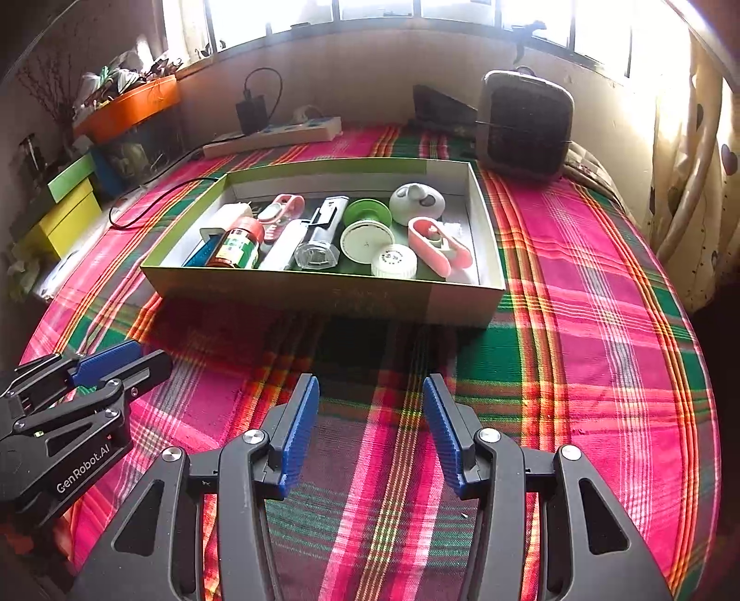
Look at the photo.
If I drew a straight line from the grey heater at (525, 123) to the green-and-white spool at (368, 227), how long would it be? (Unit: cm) Approximately 24.7 centimetres
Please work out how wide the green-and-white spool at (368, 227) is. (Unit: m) Approximately 0.029 metres
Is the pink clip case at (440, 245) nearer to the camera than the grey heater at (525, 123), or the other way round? The pink clip case
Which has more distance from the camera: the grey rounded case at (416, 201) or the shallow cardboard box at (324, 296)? The grey rounded case
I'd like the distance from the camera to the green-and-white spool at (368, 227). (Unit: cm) Approximately 16.6 centimetres
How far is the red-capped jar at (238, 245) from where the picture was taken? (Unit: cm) Approximately 16.8 centimetres
